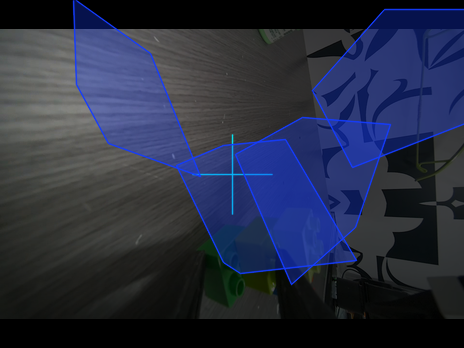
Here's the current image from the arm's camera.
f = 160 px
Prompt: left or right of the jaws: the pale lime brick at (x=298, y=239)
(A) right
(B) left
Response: A

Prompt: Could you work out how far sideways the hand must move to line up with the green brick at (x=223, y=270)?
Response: left: 6 mm

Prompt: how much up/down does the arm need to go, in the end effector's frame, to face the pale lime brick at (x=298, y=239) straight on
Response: up: 17 mm

